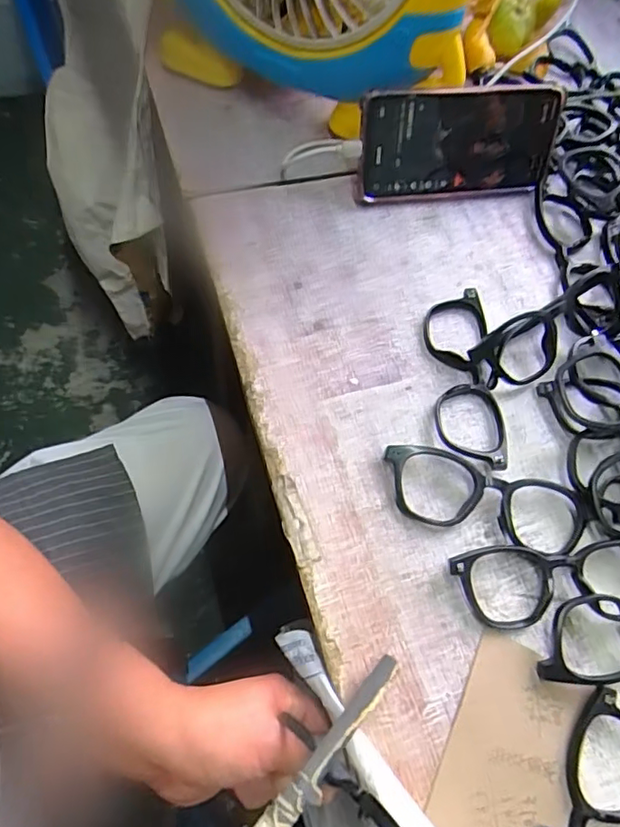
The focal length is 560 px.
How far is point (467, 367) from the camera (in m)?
0.38
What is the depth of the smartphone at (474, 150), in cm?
43.8
